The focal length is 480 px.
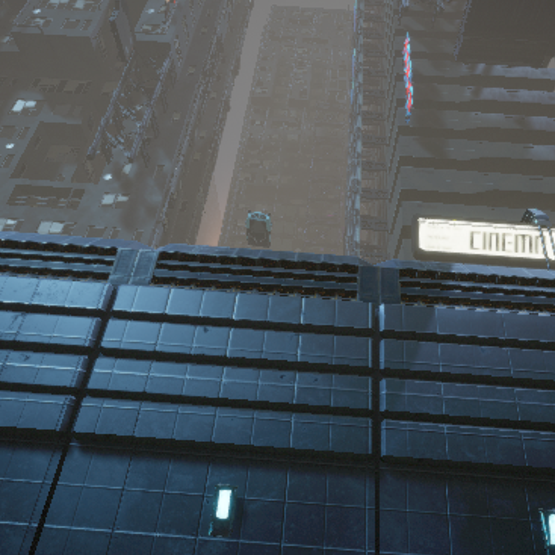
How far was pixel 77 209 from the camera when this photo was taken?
33137 millimetres

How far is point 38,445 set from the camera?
9.28 metres

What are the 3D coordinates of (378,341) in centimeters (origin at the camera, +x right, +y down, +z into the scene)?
(227, 145, 1051)

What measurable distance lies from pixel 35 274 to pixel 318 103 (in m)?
73.7

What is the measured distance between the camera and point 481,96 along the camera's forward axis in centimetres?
3556

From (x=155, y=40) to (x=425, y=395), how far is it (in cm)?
3784

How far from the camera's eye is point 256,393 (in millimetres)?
9586

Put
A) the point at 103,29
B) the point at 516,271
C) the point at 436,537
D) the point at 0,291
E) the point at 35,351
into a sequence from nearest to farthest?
the point at 436,537 < the point at 35,351 < the point at 0,291 < the point at 516,271 < the point at 103,29

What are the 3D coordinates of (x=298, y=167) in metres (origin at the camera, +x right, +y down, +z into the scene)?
(3.36, -15.49, 73.13)

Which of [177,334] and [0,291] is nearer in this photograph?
[177,334]

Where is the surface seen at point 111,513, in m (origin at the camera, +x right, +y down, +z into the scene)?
(-3.00, 4.29, 8.44)

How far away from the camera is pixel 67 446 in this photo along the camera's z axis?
938 centimetres

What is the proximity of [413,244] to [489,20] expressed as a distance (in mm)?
18310

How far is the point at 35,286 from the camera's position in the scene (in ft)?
37.3

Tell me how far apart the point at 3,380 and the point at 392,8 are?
145 ft

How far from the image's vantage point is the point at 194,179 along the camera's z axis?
143ft

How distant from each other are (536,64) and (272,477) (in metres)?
37.4

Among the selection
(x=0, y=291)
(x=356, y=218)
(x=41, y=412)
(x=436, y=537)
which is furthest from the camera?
(x=356, y=218)

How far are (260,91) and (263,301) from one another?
76589 mm

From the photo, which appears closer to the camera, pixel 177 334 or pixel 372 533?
pixel 372 533

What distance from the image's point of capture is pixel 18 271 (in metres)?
12.6

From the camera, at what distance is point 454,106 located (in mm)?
35416
